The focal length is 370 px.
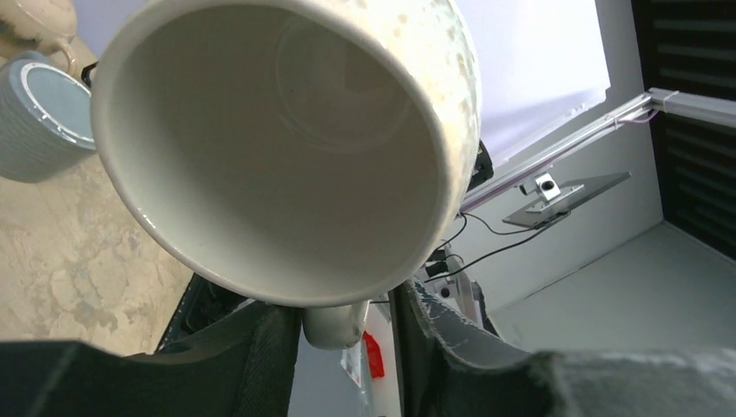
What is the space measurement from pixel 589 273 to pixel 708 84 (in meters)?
1.58

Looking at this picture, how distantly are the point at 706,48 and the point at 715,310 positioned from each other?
5.484 ft

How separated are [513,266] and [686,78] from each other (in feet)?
5.61

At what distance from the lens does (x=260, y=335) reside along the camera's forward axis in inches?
3.54

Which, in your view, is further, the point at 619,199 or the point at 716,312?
the point at 619,199

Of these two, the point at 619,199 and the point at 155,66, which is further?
the point at 619,199

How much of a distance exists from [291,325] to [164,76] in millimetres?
80

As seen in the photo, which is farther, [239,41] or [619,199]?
[619,199]

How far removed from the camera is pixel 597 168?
2.85 metres

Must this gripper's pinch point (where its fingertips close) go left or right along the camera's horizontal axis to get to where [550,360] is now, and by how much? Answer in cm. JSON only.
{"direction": "right", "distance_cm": 2.5}

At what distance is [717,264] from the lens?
266.0cm

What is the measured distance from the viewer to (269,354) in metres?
0.10

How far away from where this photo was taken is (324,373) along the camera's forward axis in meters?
0.78

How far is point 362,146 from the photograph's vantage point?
127 millimetres

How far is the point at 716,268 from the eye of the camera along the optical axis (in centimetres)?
264.5

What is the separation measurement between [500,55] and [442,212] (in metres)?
0.87

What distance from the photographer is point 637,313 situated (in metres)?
2.68

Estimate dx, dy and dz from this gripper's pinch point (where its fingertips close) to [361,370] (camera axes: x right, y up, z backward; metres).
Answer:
(-0.024, -0.386, -0.816)

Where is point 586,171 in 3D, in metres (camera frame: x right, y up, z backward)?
(1.638, 0.310, -2.852)

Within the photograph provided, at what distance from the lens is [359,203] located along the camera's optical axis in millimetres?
115

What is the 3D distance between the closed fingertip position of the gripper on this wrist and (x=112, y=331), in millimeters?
374

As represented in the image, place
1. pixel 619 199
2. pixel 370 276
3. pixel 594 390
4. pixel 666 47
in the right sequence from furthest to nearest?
pixel 619 199 → pixel 666 47 → pixel 370 276 → pixel 594 390

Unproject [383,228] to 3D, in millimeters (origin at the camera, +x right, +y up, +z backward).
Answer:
(3, -4, -103)

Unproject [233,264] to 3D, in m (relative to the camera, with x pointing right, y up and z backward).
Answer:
(-0.037, -0.014, -0.097)

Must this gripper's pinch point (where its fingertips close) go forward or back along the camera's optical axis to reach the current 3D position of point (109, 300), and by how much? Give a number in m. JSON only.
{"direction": "forward", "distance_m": 0.257}

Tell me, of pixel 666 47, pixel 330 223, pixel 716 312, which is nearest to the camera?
pixel 330 223

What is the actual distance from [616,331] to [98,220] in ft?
10.36
